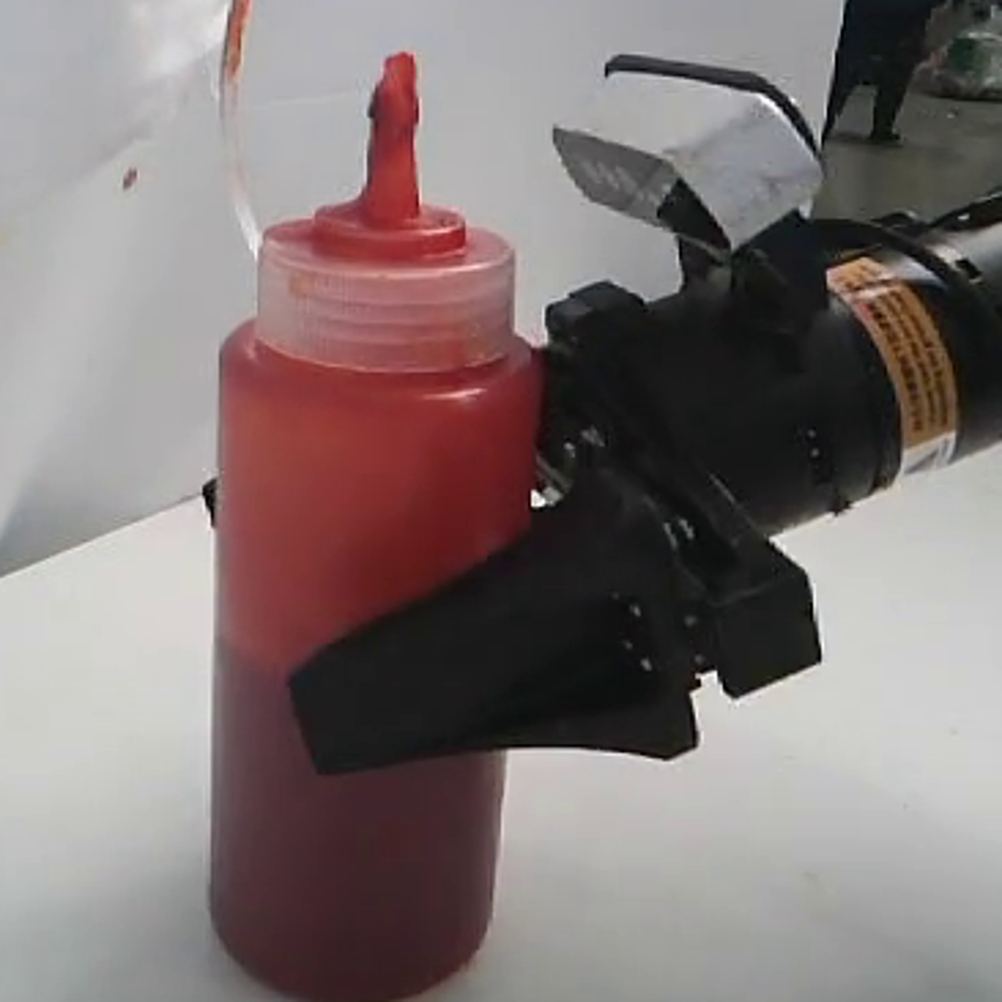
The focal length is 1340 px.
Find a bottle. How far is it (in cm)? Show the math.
Position in the image: (381, 384)
Opposite edges: (217, 526), (518, 532)
Size in pixels = √((518 − 217)² + (532 − 526)²) = 301 px
True size ≈ 6.3 cm
Distance from the camera = focal length × true size ÷ size in pixels = 1340 × 6.3 ÷ 301 = 28.0 cm
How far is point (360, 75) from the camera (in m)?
0.54
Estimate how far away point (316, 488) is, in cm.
26.3
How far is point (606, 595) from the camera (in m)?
0.25
